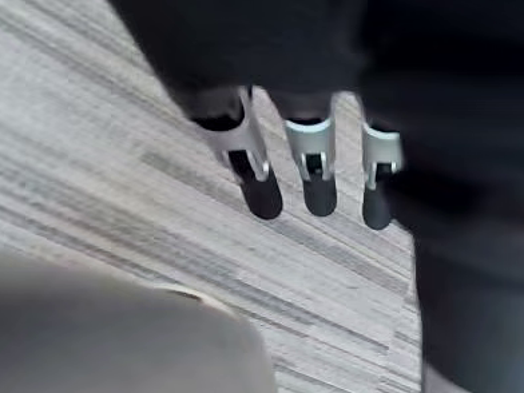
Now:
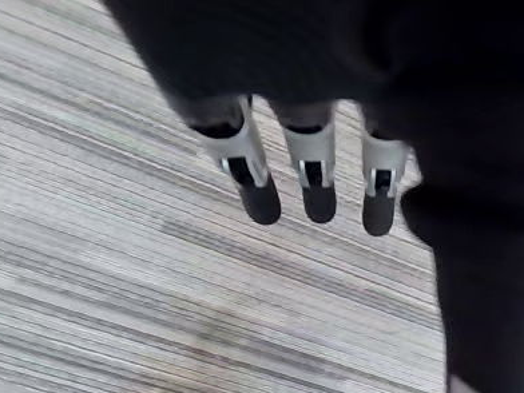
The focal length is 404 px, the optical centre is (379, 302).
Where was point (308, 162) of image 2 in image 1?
on the gripper
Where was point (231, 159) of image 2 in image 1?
on the gripper
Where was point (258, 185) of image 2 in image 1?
on the gripper
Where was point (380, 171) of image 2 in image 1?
on the gripper
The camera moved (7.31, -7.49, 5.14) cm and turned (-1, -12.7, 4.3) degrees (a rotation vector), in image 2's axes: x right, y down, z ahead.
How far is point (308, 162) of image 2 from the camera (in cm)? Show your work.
Same point in image 1: it moves with the camera, so can't triangulate
Estimated depth ≈ 15.6 cm
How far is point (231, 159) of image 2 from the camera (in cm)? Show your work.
Same point in image 1: it moves with the camera, so can't triangulate
Estimated depth ≈ 13.9 cm
